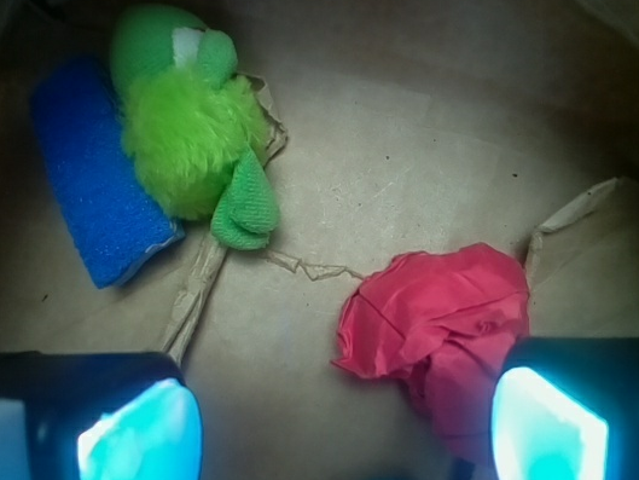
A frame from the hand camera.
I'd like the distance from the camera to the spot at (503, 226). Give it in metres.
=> 0.139 m
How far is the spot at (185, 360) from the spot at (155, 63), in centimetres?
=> 9.0 cm
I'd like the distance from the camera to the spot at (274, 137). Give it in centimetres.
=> 14.0 cm
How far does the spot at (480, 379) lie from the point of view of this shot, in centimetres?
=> 9.1 cm
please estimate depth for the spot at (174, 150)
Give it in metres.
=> 0.101 m
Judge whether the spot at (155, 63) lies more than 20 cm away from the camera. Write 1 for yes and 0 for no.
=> 0
